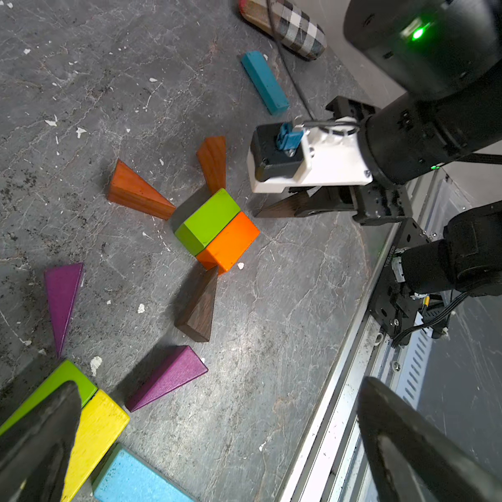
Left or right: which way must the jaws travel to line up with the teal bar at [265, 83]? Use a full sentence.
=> Relative to the gripper, the teal bar at [265, 83] is on the right.
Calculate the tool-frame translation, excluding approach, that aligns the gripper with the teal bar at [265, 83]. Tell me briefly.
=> Go 2.5 in to the right and 3.7 in up.
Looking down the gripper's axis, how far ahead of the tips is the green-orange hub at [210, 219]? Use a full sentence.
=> The forward distance from the fingertips along the gripper's pointing direction to the green-orange hub at [210, 219] is 7.3 in.
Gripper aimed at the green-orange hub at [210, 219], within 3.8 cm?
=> Yes.
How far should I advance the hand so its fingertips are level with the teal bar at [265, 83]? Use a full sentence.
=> The approach-axis offset between the TCP and the teal bar at [265, 83] is 14.9 in.
